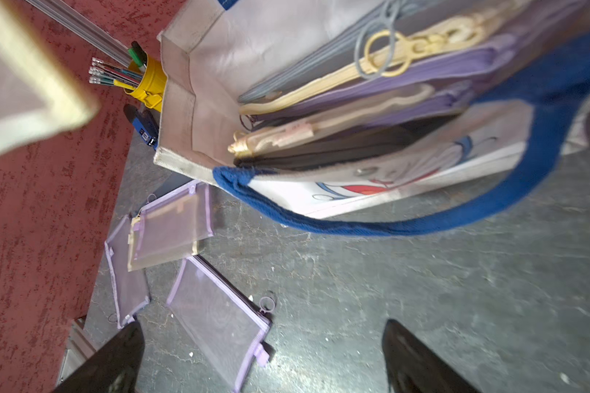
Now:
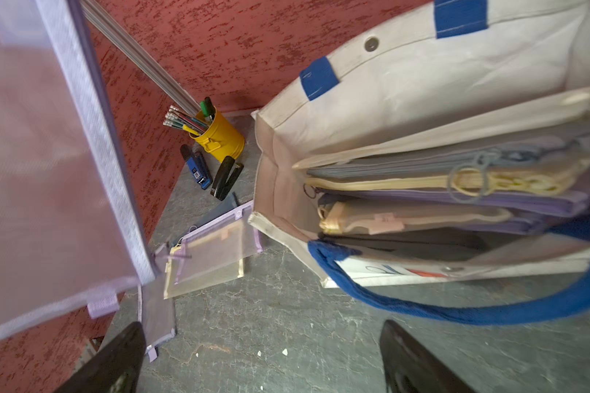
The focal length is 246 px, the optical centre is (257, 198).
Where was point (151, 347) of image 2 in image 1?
[129, 316]
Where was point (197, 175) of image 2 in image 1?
[145, 136]
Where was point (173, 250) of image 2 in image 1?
[134, 221]
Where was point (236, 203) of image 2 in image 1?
hidden
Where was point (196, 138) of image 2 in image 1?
[132, 94]
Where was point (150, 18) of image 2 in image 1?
out of view
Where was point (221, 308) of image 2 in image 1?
[188, 268]
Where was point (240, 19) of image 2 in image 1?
out of view
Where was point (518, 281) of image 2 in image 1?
[465, 189]
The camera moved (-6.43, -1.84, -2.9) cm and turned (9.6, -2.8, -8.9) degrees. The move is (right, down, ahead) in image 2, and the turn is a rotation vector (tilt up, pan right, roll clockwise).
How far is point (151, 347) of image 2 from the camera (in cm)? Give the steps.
Same point in image 1: (129, 316)
Lens distortion: small, but non-square pixels can throw off triangulation
Depth ≈ 54.1 cm
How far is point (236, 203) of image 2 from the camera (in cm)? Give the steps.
Same point in image 1: hidden, so can't triangulate
Depth ≈ 59.4 cm
